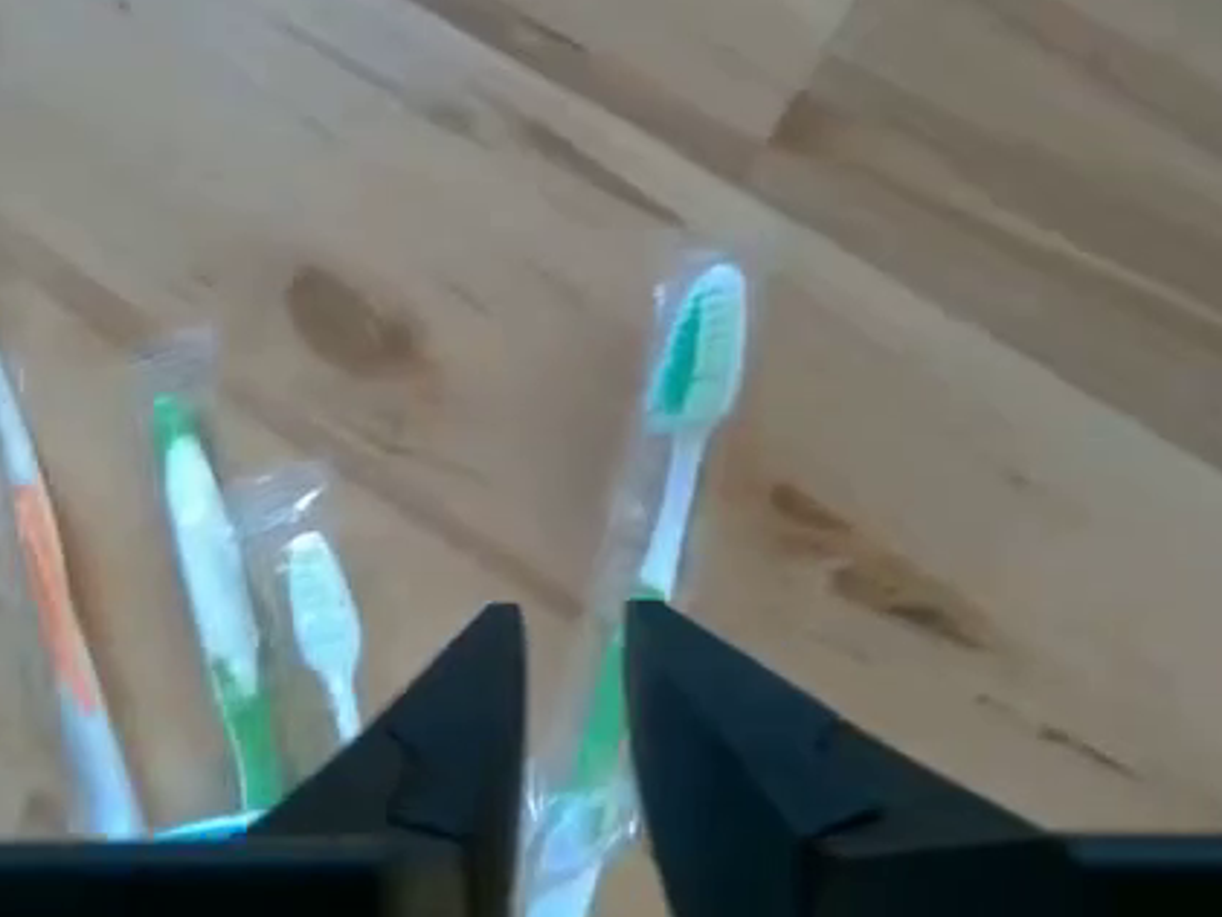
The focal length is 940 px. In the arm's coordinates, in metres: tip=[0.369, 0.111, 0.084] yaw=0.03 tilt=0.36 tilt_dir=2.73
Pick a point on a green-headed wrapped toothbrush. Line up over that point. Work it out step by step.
Green-headed wrapped toothbrush: pixel (698, 364)
Spot straight below the gripper: (691, 478)
Error right in the picture ≈ 0.001 m
Error up in the picture ≈ 0.024 m
Picture right, in the arm's axes = (cos(yaw), sin(yaw)) = (cos(0.03), sin(0.03)) = (1.000, 0.030)
Picture up, in the arm's axes = (-sin(yaw), cos(yaw)) = (-0.030, 1.000)
Move = error right * picture right + error up * picture up = 0.001 * (1.000, 0.030) + 0.024 * (-0.030, 1.000) = (0.000, 0.024) m
Target = tip + move = (0.369, 0.111) + (0.000, 0.024) = (0.369, 0.135) m
Distance to move = sqrt(0.000^2 + 0.024^2) = 0.024 m
Lined up already (within 0.02 m)? 0.024 >= 0.02, so no
